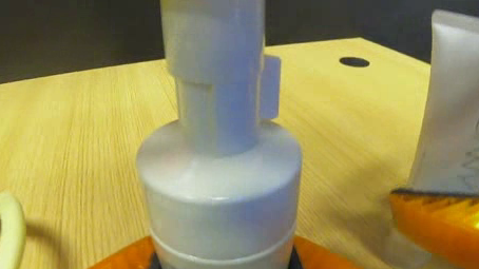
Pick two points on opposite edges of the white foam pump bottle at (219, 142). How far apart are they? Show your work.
Actual size ~ 4.4 cm
Endpoints: (141, 145), (296, 141)
Size in pixels = sqrt((296 - 141)**2 + (145 - 141)**2) = 155 px
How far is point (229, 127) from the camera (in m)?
0.082
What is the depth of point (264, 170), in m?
0.082
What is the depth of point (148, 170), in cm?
8.6
